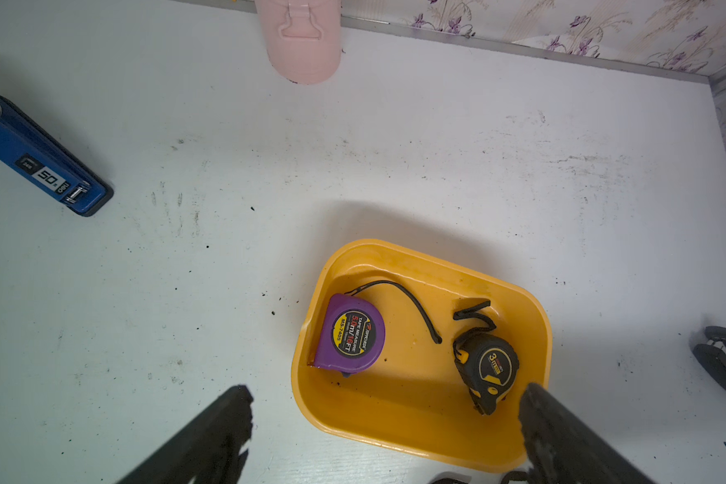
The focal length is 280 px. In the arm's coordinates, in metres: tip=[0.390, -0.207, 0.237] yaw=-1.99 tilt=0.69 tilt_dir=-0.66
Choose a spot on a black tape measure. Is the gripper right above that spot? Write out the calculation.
Black tape measure: at (487, 363)
Going straight down, the gripper lands at: (348, 333)
Gap right in the picture ≈ 0.150 m
Gap up in the picture ≈ -0.032 m
Picture right, in the arm's axes = (cos(yaw), sin(yaw)) = (cos(-1.99), sin(-1.99)) = (-0.407, -0.913)
Picture up, in the arm's axes = (-sin(yaw), cos(yaw)) = (0.913, -0.407)
Move = gap right * picture right + gap up * picture up = 0.150 * (-0.407, -0.913) + (-0.032) * (0.913, -0.407) = (-0.090, -0.124) m
Target = tip + move = (0.390, -0.207) + (-0.090, -0.124) = (0.300, -0.331) m
Length of the move = sqrt((-0.090)^2 + (-0.124)^2) = 0.153 m
Lined up (within 0.02 m)? 0.153 >= 0.02, so no
